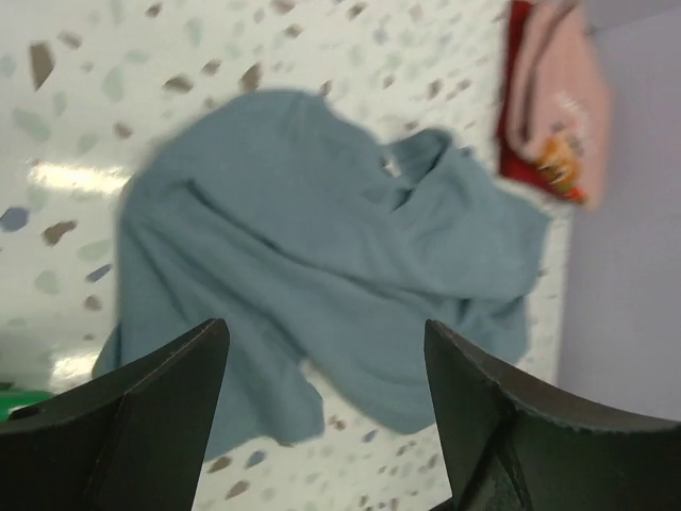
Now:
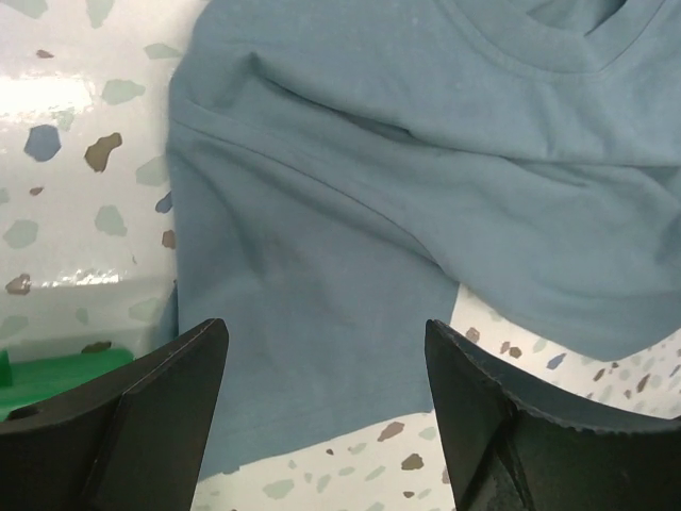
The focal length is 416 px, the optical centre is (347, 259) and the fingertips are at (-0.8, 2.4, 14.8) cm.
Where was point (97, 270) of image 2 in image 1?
[23, 319]
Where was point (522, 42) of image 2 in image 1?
[356, 206]
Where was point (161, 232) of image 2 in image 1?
[85, 297]
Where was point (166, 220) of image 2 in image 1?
[91, 288]
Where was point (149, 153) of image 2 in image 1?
[92, 239]
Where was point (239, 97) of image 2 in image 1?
[175, 205]
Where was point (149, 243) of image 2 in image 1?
[73, 303]
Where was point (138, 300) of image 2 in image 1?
[51, 348]
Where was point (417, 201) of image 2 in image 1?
[284, 294]
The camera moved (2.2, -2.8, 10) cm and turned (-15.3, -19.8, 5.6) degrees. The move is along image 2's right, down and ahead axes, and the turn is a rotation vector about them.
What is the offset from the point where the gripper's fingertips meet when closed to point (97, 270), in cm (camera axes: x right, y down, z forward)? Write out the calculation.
Match in image 1: (23, 319)
Lens distortion: small
Without the rotation = (23, 319) rotated by (15.3, 19.8, -5.6) degrees = (214, 225)
Shift in x = 214 − 97 = 117 px
Pixels from centre = 214 − 347 = -133 px
Depth = (focal length × move right − pixels from centre × move ahead) ÷ shift = (416 × 2.2 − (-133) × 10) ÷ 117 = (915.2 − (-1330)) ÷ 117 = 2245.2 ÷ 117 = 19.2 cm
Right of the camera ≈ -11.7 cm
Down from the camera ≈ 0.6 cm
From the fingertips = (right, down, depth) − fingertips = (-11.7, 0.6, 19.2) − (-0.8, 2.4, 14.8) = (-10.9, -1.8, 4.4) cm
Between the fingers? no
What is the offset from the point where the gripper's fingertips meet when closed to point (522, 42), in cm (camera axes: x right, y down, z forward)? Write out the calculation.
Match in image 1: (356, 206)
Lens distortion: small, but the parallax is too slight for a reliable depth
Depth ≈ 24.5 cm
Right of the camera ≈ 10.5 cm
Down from the camera ≈ -12.9 cm
From the fingertips = (right, down, depth) − fingertips = (10.5, -12.9, 24.5) − (-0.8, 2.4, 14.8) = (11.3, -15.3, 9.7) cm
Between the fingers? no
